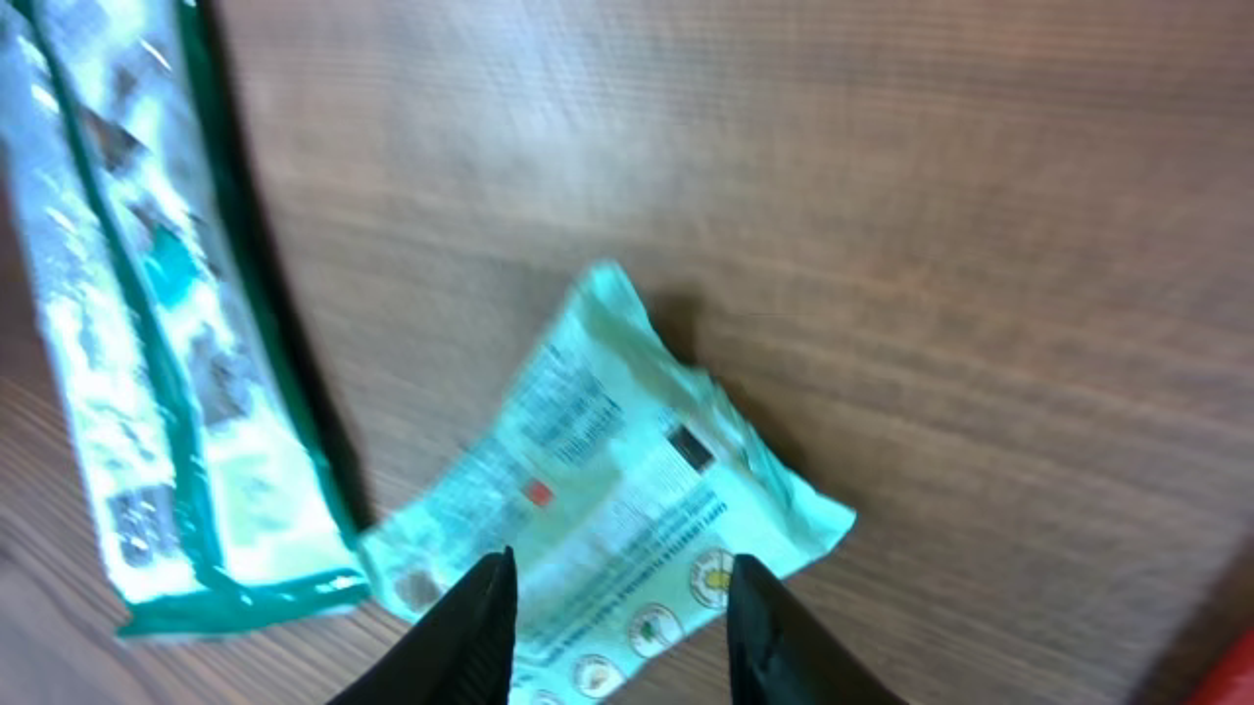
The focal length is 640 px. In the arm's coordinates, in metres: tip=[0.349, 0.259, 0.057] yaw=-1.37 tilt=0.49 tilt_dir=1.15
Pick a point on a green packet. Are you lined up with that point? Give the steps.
Green packet: pixel (620, 478)
Where the gripper would land: (708, 482)
Offset right in the image ~ -0.020 m
Offset up in the image ~ -0.001 m
Image right, in the arm's axes = (cos(yaw), sin(yaw)) = (cos(-1.37), sin(-1.37)) = (0.199, -0.980)
Image up, in the arm's axes = (-sin(yaw), cos(yaw)) = (0.980, 0.199)
Move = offset right * image right + offset up * image up = -0.020 * (0.199, -0.980) + (-0.001) * (0.980, 0.199) = (-0.005, 0.019) m
Goal = tip + move = (0.349, 0.259) + (-0.005, 0.019) = (0.344, 0.278) m
Length of the move = sqrt((-0.005)**2 + 0.019**2) = 0.01965 m
Lined up (within 0.02 m)? 0.01965 < 0.02, so yes
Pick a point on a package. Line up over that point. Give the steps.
Package: pixel (224, 529)
Where the gripper would land: (708, 482)
Offset right in the image ~ -0.189 m
Offset up in the image ~ -0.053 m
Image right, in the arm's axes = (cos(yaw), sin(yaw)) = (cos(-1.37), sin(-1.37)) = (0.199, -0.980)
Image up, in the arm's axes = (-sin(yaw), cos(yaw)) = (0.980, 0.199)
Move = offset right * image right + offset up * image up = -0.189 * (0.199, -0.980) + (-0.053) * (0.980, 0.199) = (-0.090, 0.175) m
Goal = tip + move = (0.349, 0.259) + (-0.090, 0.175) = (0.259, 0.434) m
Length of the move = sqrt((-0.090)**2 + 0.175**2) = 0.197 m
Lined up before moving (within 0.02 m)? 0.197 >= 0.02, so no
